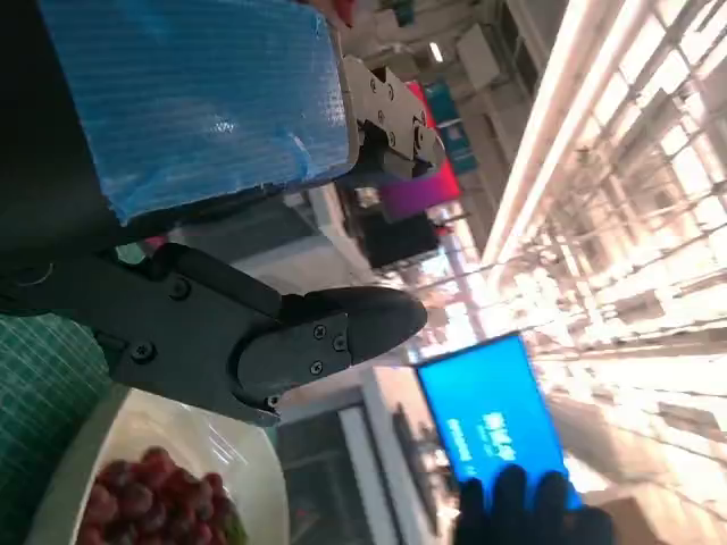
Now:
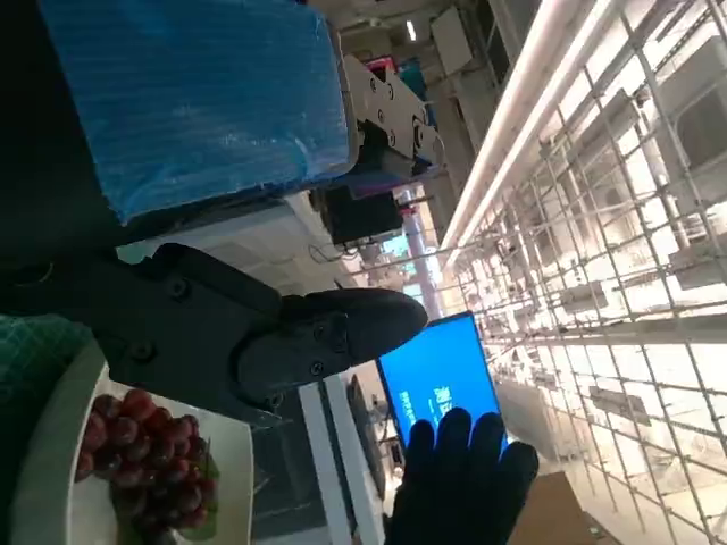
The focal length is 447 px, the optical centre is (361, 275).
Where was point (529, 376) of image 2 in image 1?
[587, 393]
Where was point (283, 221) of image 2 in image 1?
[320, 250]
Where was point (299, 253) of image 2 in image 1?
[337, 280]
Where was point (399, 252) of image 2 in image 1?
[439, 272]
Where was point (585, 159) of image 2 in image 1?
[628, 162]
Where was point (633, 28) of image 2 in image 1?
[668, 24]
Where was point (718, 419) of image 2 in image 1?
out of view
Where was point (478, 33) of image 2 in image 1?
[504, 47]
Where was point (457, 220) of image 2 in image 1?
[496, 235]
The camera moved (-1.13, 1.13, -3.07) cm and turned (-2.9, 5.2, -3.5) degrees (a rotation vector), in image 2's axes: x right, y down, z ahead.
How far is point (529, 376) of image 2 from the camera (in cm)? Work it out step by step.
In image 1: (587, 393)
Lens distortion: small
With the camera's turn undone = (587, 393) rotated by (2.9, -5.2, 3.5) degrees = (529, 377)
Shift in y = 377 − 376 = 1 px, too small to triangulate
Depth by eye ≈ 583.4 cm
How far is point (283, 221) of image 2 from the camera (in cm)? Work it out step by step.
In image 1: (320, 250)
Lens distortion: small
With the camera's turn undone = (320, 250) rotated by (2.9, -5.2, 3.5) degrees = (281, 223)
Shift in x = 281 − 283 = -2 px, too small to triangulate
Depth by eye ≈ 184.9 cm
